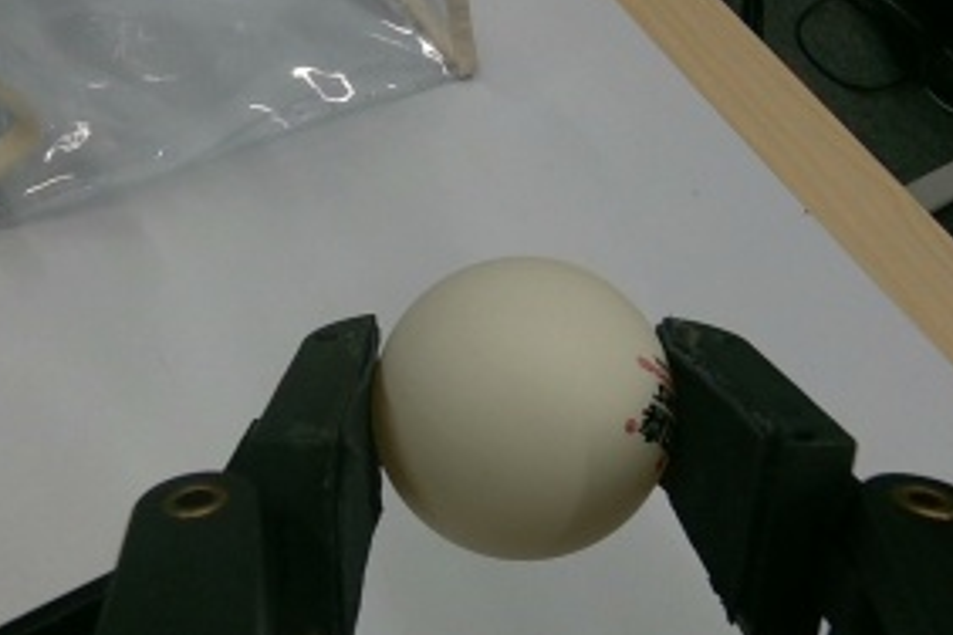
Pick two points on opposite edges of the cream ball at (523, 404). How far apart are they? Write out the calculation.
Physical span ≈ 3.7 cm
Edges: (523, 258), (523, 559)
Span in the image = 559 - 258 = 301 px
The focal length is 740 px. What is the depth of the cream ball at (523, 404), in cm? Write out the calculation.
Depth = focal length * physical span / span in the image = 740 * 3.7 / 301 = 9.1 cm
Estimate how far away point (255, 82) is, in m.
0.33
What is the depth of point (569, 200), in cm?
33.4
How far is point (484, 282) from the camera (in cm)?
9.3
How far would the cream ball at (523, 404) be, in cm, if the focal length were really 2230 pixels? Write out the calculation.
Depth = focal length * physical span / span in the image = 2230 * 3.7 / 301 = 27.4 cm
